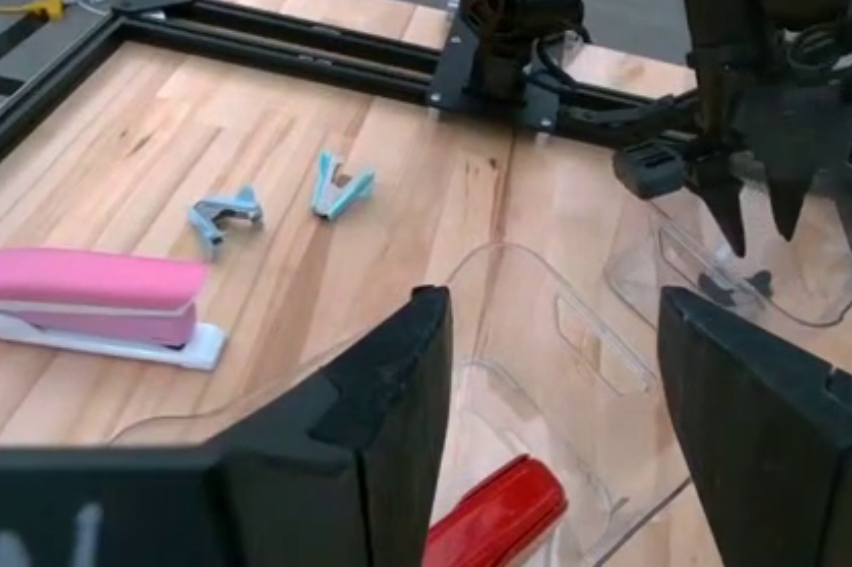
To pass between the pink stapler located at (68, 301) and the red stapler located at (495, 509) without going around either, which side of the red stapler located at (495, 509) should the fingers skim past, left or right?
left
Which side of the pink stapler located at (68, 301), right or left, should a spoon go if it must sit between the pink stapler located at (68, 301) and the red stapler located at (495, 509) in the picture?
right
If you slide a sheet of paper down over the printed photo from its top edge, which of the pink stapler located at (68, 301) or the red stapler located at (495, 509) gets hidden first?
the pink stapler
